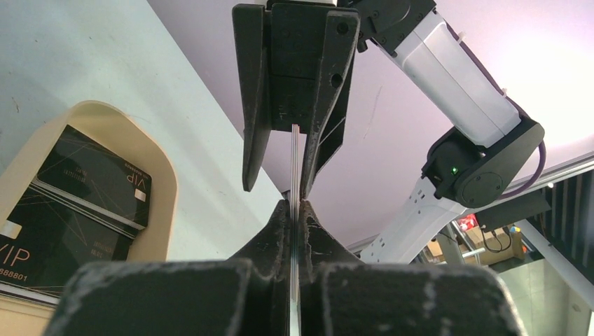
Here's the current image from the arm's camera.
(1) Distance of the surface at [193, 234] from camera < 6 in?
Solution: No
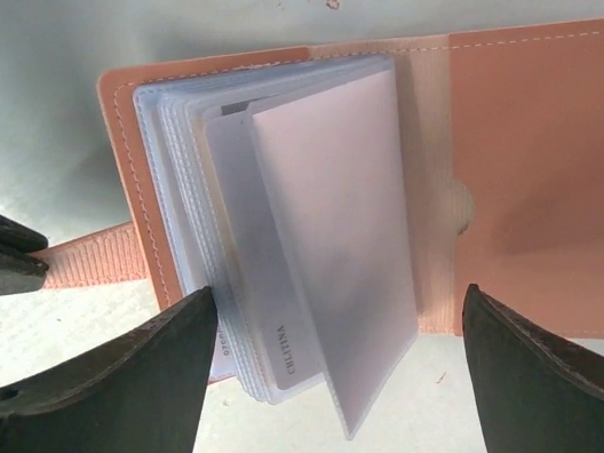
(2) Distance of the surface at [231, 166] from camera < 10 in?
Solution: Yes
